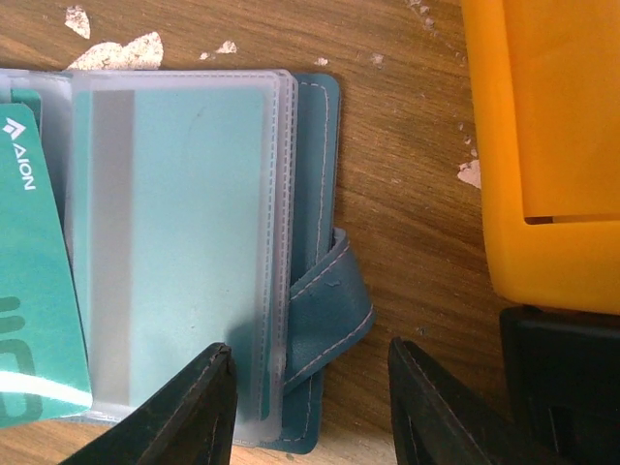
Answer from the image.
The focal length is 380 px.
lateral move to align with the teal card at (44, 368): left 7.3 centimetres
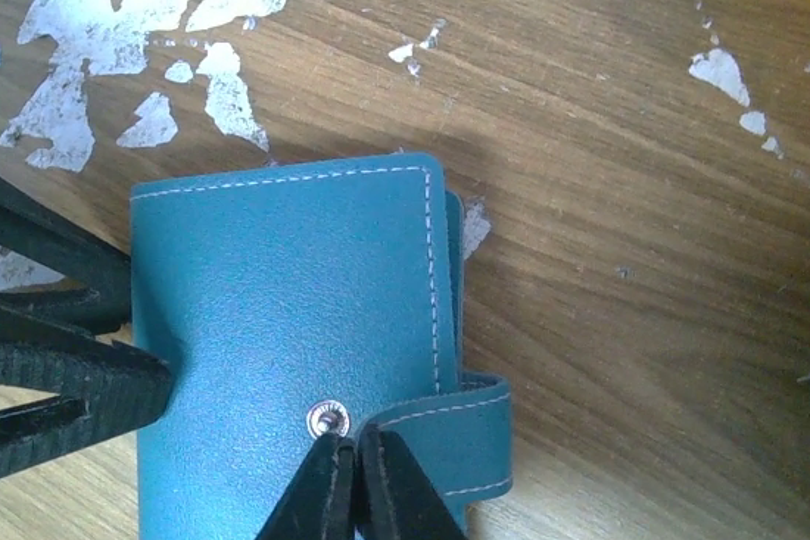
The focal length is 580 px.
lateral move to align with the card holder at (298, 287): left 1.2 centimetres
